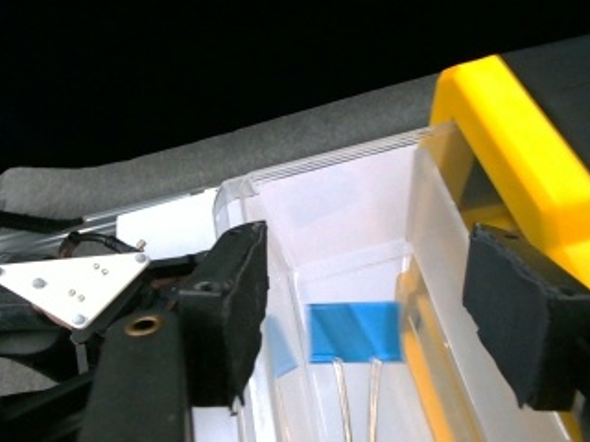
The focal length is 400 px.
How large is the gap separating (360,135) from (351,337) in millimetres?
1119

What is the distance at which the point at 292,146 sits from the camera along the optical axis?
4.173 feet

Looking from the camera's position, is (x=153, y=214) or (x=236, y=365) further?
(x=153, y=214)

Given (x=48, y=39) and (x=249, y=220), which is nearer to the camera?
(x=249, y=220)

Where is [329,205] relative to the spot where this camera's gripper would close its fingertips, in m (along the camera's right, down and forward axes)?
(-0.004, -0.013, 0.049)

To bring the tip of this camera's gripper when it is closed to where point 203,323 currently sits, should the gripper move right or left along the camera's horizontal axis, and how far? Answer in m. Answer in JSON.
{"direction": "left", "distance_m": 0.034}

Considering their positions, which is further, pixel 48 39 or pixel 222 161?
pixel 222 161

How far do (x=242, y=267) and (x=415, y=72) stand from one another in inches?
49.57

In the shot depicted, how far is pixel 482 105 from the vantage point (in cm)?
12.1

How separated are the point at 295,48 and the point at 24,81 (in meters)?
0.655

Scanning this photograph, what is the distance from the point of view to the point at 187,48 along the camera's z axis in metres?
0.993

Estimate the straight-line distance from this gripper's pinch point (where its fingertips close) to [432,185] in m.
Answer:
0.049

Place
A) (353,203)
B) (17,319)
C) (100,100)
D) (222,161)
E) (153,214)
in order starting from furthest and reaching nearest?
(222,161) > (100,100) > (153,214) > (17,319) > (353,203)

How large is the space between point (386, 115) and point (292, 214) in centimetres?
118.1

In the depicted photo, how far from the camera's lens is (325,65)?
1.111 meters

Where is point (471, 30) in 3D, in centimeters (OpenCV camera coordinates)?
(49.6, -53.8, 108.5)

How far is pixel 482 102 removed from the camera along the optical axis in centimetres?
12.1

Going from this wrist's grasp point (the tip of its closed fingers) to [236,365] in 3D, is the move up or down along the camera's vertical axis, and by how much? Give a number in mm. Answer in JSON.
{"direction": "down", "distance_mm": 21}

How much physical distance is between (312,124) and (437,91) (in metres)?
1.176

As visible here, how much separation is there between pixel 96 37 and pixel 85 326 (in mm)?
855

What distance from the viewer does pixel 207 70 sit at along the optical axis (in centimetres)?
105.9

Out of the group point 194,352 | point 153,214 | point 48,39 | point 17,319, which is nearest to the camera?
point 194,352

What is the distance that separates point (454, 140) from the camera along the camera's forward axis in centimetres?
14.5

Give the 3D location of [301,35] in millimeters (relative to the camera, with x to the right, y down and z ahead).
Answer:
(18, -470, 1016)

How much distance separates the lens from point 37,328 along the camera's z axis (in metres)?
0.409

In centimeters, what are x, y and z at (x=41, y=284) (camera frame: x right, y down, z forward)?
(-16.4, 4.2, 27.4)

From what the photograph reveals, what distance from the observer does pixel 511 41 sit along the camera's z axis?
113.5 cm
